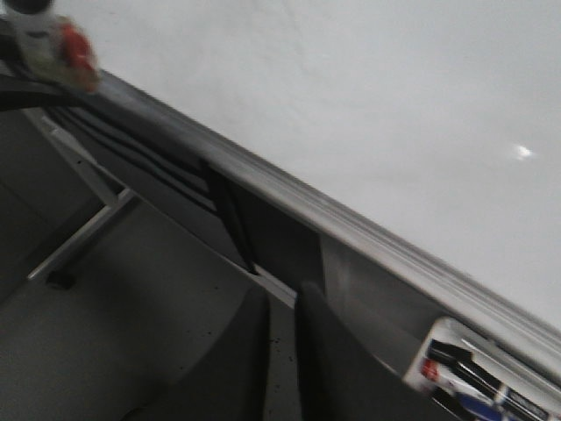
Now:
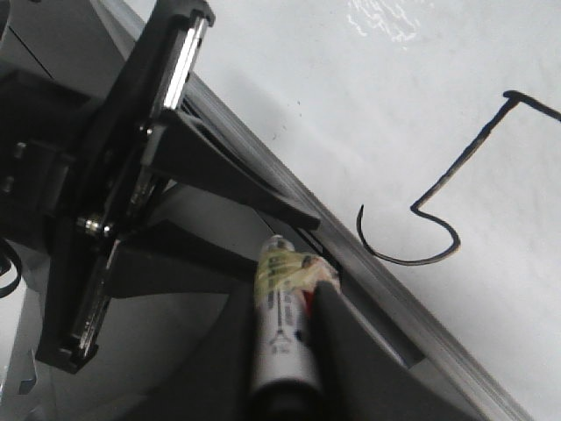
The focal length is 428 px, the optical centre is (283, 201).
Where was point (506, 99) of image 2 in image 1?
out of view
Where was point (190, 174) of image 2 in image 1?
moved
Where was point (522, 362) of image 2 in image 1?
[323, 155]
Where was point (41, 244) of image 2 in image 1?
moved
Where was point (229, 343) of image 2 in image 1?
on the gripper
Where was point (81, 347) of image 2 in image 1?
moved
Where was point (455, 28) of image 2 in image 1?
out of view
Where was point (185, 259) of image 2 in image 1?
moved
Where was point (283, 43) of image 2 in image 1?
out of view
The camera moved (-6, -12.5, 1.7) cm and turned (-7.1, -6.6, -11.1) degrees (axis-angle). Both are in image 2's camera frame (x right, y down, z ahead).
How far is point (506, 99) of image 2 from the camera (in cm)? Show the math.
In image 1: out of view, so can't triangulate
Estimated depth ≈ 20.0 cm
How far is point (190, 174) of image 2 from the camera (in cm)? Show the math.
In image 1: it moved, so can't triangulate
Estimated depth ≈ 15.8 cm
